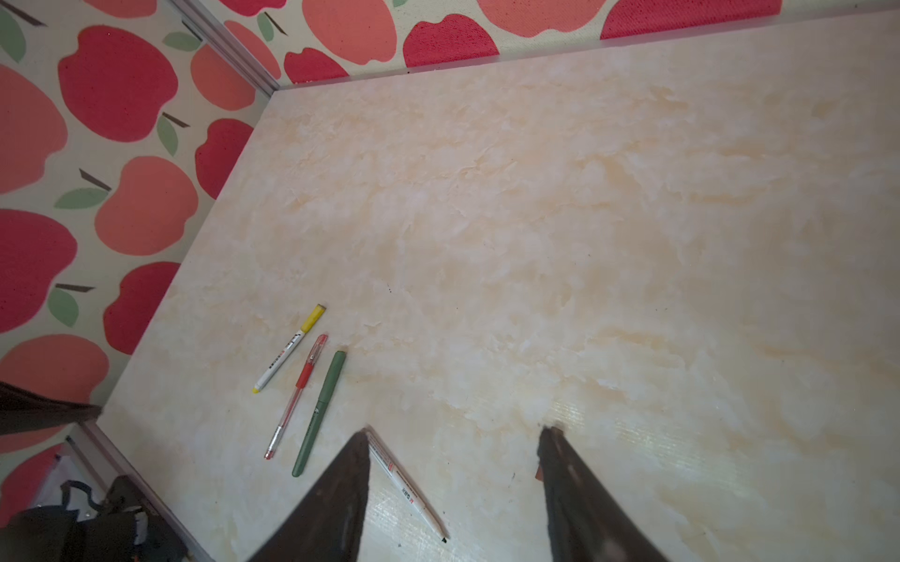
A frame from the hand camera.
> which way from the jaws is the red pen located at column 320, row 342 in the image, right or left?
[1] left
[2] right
1
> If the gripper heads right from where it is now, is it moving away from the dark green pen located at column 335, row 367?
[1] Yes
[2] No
1
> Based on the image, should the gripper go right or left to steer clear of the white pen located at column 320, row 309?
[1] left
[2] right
2
